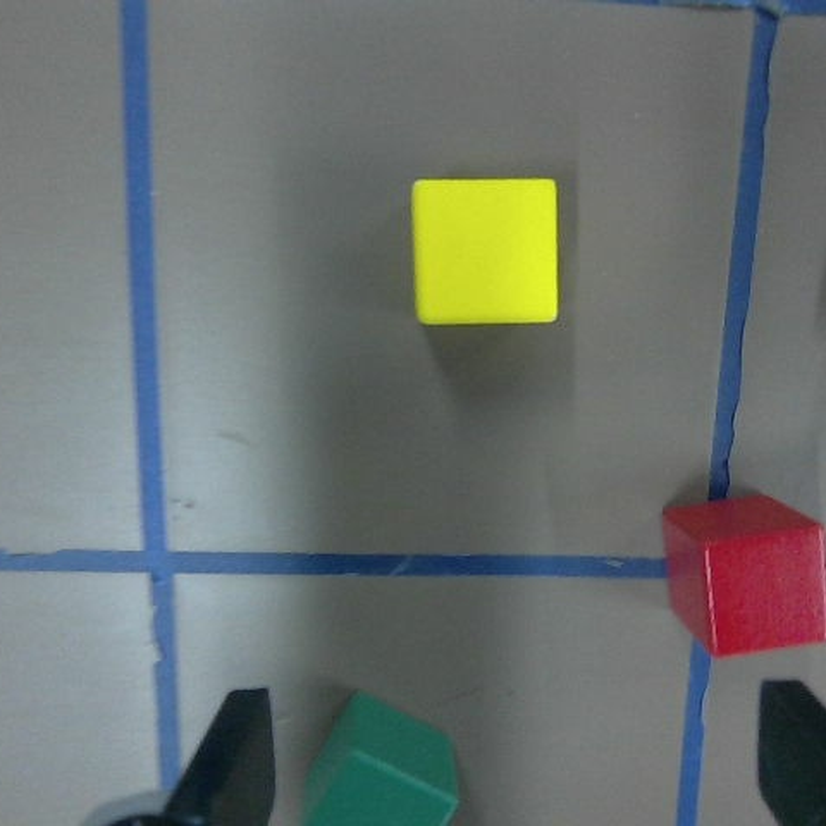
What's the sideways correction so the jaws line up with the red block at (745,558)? 111 millimeters right
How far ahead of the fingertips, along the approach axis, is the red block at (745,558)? 168 millimeters
